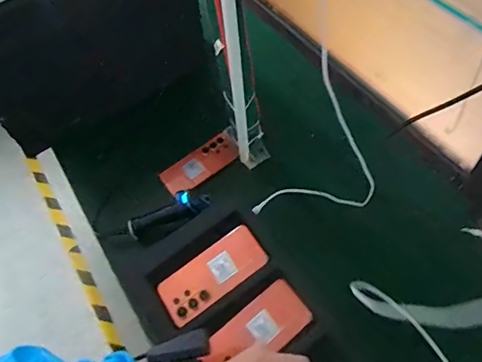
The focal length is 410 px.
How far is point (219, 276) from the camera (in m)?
0.650
